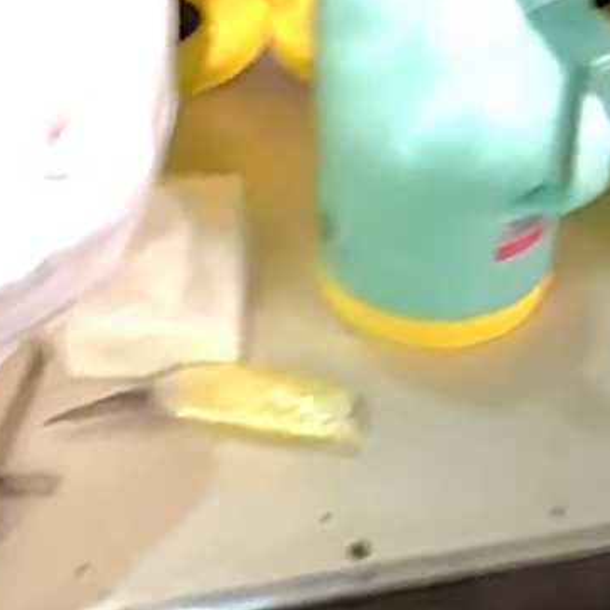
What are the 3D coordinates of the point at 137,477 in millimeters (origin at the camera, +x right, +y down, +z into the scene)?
(-79, 82, 594)

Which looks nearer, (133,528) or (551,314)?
(133,528)

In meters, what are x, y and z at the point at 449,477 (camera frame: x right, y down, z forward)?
(0.069, 0.082, 0.584)

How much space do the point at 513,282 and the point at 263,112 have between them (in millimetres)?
245

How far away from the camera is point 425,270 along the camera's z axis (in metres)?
0.61

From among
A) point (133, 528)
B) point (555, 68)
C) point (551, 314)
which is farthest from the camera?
point (551, 314)

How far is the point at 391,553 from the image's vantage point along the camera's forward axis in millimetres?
559

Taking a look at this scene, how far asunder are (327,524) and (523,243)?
16.4cm

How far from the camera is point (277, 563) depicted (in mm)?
566

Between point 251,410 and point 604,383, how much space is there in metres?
0.18

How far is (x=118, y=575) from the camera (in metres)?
0.56

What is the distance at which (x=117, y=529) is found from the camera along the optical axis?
578 millimetres

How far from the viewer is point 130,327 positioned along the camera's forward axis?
1.971 feet

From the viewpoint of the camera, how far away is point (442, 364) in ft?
2.08

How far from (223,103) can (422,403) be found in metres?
0.27

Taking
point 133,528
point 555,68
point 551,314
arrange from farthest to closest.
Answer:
point 551,314 → point 133,528 → point 555,68

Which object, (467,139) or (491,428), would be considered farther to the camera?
(491,428)

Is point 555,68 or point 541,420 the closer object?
point 555,68

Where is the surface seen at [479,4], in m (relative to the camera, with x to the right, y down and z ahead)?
(0.072, -0.125, 0.495)

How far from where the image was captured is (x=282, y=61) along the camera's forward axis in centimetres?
76.5

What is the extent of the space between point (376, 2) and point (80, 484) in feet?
0.88

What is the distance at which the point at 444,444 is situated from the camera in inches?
23.43

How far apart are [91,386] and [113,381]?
0.036 ft
